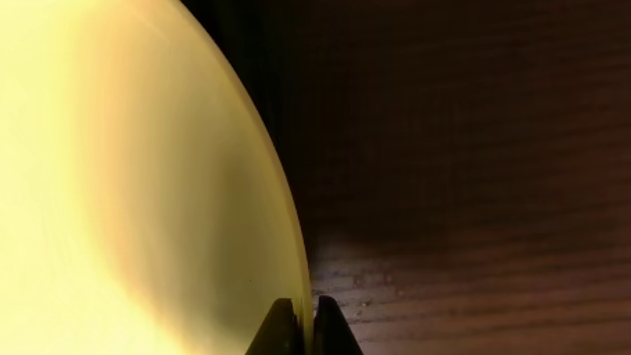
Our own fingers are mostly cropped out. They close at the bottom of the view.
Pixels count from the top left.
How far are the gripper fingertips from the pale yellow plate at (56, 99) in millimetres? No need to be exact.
79 millimeters.
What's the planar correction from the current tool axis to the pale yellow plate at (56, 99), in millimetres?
Left: 58 millimeters, then up: 43 millimeters.
